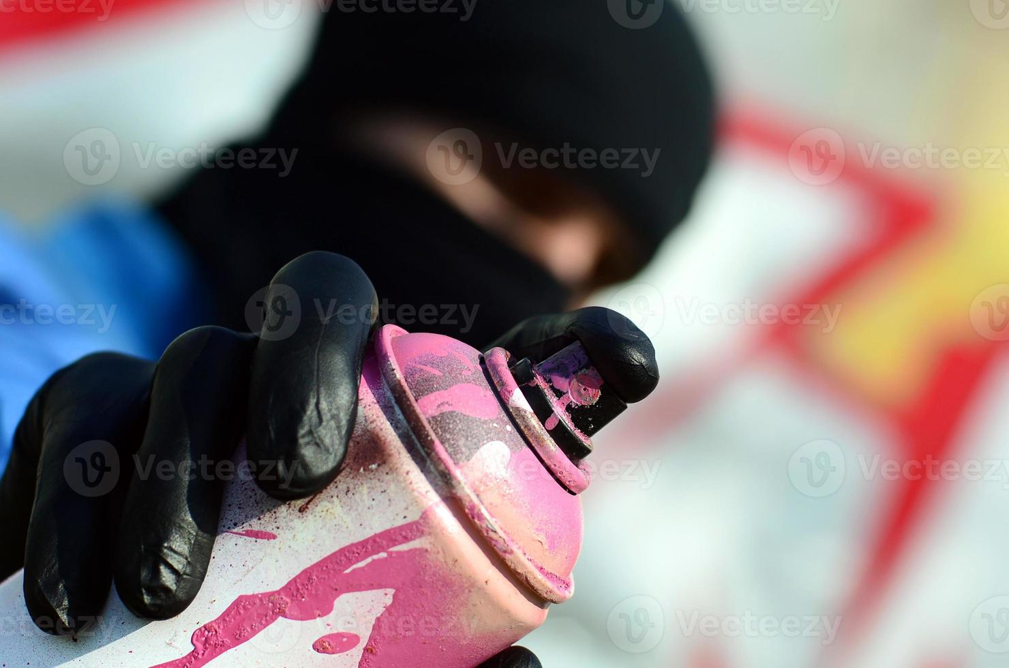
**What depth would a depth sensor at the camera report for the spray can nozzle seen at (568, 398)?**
about 20.3 cm

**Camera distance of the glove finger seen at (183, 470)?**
about 18.7 cm

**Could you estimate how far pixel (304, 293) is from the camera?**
about 19.9 cm

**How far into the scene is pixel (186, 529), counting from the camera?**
about 18.2 cm

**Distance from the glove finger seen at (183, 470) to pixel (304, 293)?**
about 4.4 cm

